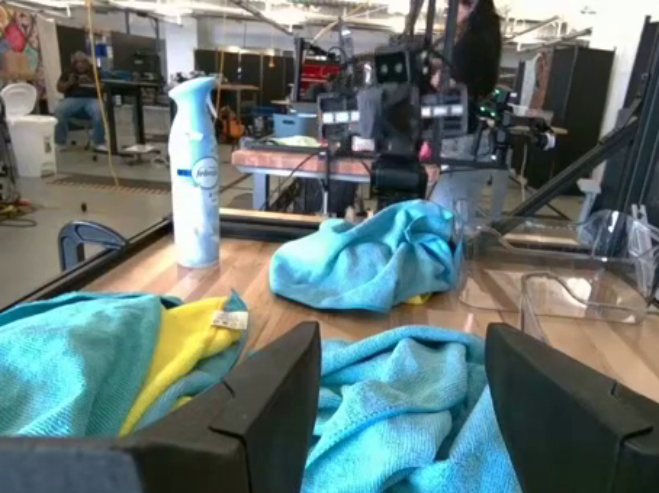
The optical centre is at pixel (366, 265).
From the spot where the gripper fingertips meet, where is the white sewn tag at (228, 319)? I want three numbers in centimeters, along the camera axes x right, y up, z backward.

(-13.7, -3.1, -32.2)

